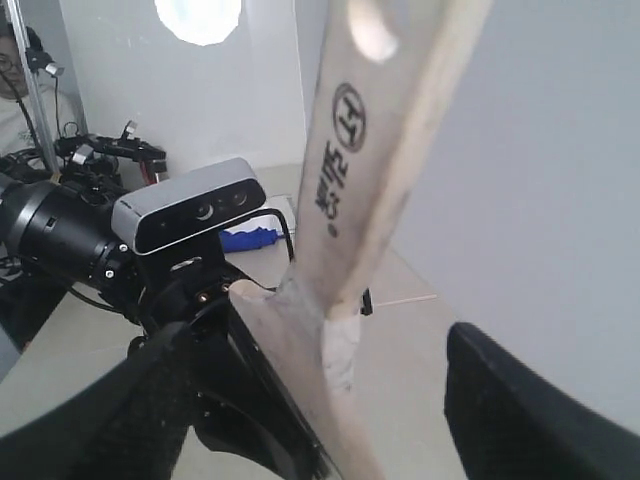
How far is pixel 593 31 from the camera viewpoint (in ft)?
1.384

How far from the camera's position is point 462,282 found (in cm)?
76.8

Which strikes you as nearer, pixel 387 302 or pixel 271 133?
pixel 387 302

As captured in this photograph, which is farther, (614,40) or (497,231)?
(497,231)

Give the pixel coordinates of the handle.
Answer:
[350, 140]

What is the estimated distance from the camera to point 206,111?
1.858m

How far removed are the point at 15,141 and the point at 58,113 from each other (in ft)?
0.560

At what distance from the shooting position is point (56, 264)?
0.317 m

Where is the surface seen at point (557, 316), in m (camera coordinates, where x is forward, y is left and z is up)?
(0.534, -0.257, -0.102)

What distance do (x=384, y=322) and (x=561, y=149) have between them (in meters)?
0.413

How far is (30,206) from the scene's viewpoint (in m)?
0.315

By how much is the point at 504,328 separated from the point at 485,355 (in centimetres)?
60.7

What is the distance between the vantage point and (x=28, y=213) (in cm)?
31.4

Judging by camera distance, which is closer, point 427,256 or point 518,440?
point 518,440

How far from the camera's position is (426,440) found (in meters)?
0.555

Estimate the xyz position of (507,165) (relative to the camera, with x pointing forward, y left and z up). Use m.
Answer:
(0.593, -0.226, 0.067)

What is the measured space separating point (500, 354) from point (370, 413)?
21.48 inches

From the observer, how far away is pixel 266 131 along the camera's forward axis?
1930 mm
